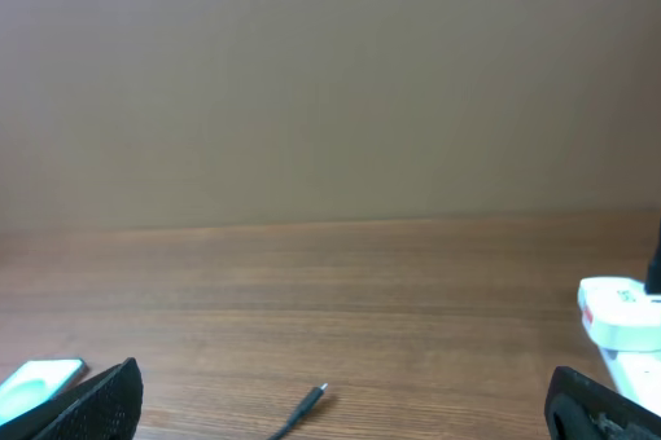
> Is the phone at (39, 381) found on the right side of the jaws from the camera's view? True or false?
False.
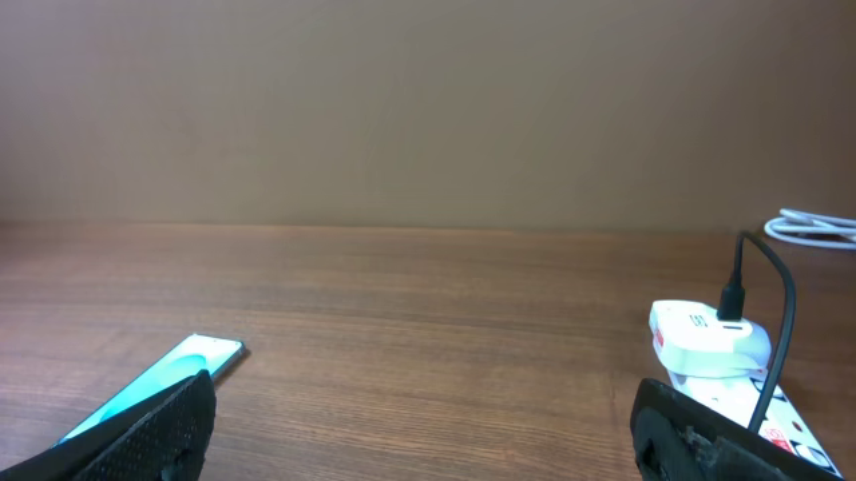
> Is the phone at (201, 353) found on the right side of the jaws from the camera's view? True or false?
False.
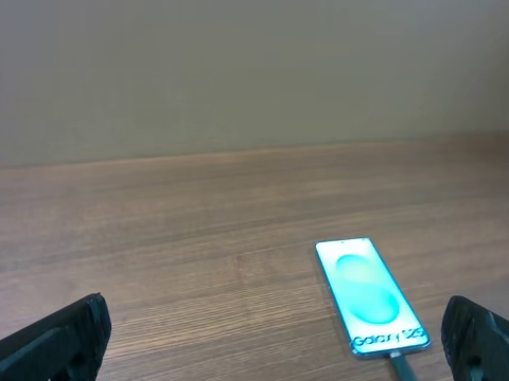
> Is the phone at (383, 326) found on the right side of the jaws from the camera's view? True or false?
True.
